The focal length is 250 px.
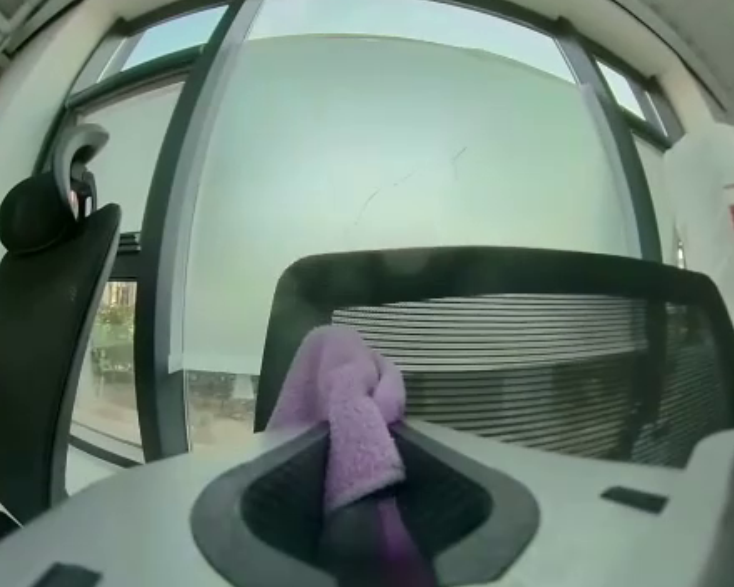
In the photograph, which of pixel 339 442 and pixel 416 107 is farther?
pixel 416 107

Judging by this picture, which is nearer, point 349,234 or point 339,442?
point 339,442

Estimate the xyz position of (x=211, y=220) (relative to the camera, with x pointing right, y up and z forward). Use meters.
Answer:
(-0.472, 0.222, 0.671)

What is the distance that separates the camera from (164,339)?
0.558 m

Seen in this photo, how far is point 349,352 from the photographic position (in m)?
0.115

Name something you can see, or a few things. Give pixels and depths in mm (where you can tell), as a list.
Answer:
- large window [387,182]
- headrest [54,210]
- cloth [339,409]: 97 mm

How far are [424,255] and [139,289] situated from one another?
735 mm

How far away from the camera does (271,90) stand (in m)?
0.714

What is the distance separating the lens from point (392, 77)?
2.437 ft

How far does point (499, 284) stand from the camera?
6.32 inches

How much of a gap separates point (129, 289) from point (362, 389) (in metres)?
0.880

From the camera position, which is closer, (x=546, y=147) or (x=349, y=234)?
(x=349, y=234)

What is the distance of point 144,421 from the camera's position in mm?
495

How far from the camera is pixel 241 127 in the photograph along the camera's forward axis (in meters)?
0.698

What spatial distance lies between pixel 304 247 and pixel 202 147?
1.653 feet

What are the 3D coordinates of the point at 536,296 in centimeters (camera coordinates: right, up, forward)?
(12.1, -0.2, 16.1)

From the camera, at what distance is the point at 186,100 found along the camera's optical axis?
1.896 ft

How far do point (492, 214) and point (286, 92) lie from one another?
0.812 m
